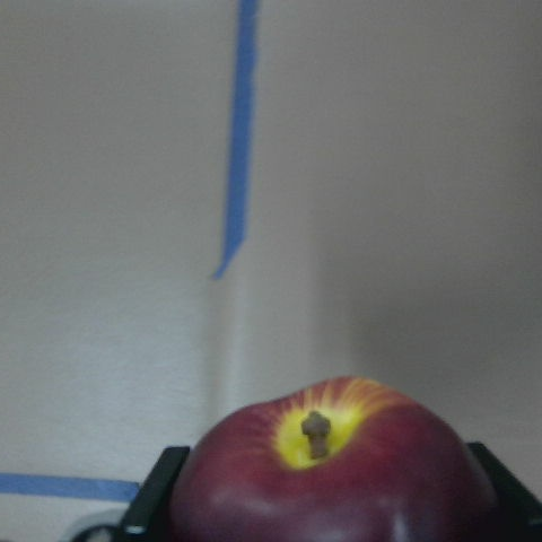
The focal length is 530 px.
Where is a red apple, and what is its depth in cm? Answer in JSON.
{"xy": [366, 469], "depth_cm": 11.2}
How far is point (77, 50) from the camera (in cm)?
23.8
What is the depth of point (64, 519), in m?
0.246
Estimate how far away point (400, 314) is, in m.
0.230
